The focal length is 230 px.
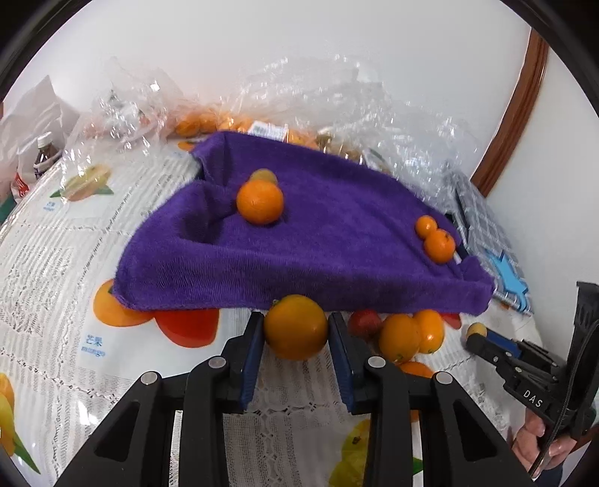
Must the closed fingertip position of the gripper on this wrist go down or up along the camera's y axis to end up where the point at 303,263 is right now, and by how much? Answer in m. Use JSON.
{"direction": "up", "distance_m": 0.032}

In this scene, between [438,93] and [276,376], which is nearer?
[276,376]

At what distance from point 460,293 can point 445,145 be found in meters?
0.26

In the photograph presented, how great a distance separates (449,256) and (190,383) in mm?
280

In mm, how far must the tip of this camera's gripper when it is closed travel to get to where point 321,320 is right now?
24

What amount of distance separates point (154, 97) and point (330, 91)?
0.943 feet

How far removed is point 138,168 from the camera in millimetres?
200

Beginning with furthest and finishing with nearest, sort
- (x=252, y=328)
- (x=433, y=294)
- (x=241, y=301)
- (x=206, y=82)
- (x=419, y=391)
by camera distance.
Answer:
(x=206, y=82) > (x=433, y=294) > (x=241, y=301) > (x=252, y=328) > (x=419, y=391)

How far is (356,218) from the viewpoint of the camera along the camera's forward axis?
25.1 centimetres

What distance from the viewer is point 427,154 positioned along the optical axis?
0.32 meters

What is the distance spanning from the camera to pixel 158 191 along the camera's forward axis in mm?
186

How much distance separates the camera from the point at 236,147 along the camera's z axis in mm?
244

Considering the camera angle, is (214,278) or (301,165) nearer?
(214,278)

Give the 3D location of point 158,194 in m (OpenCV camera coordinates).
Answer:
(-0.130, -0.061, 0.183)

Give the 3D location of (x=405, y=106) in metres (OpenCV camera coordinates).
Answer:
(0.181, -0.254, 0.287)

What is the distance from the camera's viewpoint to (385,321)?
0.472 ft

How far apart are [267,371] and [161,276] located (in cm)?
7.9

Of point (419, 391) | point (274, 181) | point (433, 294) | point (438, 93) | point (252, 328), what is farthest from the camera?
point (438, 93)

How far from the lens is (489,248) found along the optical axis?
0.33m

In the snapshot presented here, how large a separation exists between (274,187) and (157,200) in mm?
109

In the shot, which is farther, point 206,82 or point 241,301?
point 206,82

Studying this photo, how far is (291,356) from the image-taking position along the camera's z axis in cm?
10.8

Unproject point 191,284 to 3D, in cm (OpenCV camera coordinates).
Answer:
(-5.8, 1.4, 11.9)

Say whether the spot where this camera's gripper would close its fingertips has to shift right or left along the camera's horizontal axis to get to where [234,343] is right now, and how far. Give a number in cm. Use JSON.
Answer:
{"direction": "left", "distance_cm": 2.6}

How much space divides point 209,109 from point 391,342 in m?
0.40

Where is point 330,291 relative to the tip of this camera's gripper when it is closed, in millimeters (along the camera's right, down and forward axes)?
(22, -15, 12)

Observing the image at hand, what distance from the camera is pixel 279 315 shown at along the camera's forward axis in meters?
0.11
